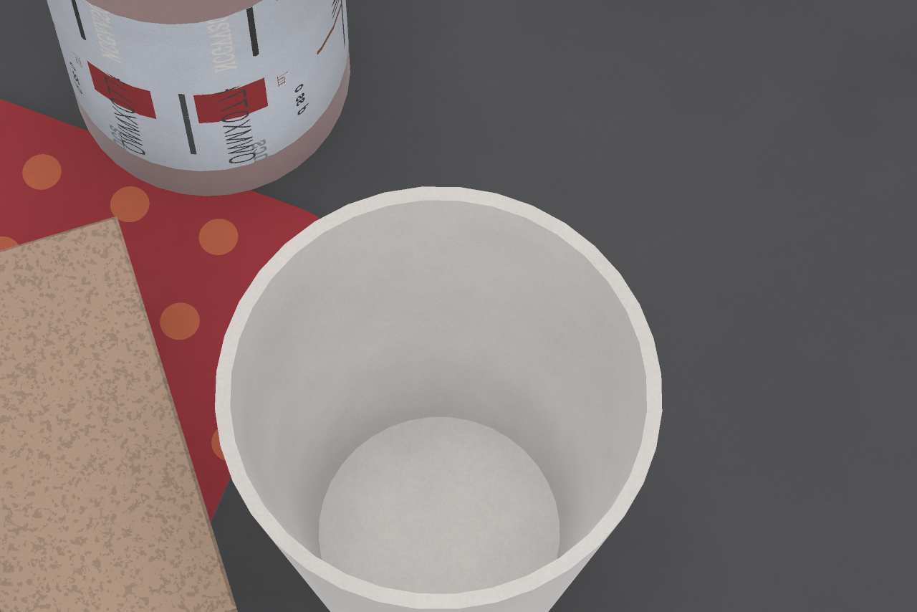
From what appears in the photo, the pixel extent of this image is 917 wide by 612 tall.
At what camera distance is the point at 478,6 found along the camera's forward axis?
2.211ft

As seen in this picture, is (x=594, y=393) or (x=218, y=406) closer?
(x=218, y=406)

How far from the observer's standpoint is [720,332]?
643mm

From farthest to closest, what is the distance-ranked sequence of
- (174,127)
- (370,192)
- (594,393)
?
(370,192) > (174,127) > (594,393)

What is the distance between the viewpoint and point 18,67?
66.7cm

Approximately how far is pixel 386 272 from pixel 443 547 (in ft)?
0.270

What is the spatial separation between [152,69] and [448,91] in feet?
0.328

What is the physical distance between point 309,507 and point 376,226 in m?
0.088

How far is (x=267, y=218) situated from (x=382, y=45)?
0.055 meters

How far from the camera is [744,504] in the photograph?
2.059 feet

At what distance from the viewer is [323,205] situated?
0.654 metres

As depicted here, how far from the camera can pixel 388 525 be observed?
2.038 feet

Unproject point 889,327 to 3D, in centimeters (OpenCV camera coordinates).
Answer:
(10.3, 0.5, 64.4)

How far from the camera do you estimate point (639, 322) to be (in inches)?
21.08

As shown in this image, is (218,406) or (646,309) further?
(646,309)

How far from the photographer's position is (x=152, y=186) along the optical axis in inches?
25.72

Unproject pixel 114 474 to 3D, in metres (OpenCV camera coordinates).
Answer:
(-0.073, 0.036, 0.573)
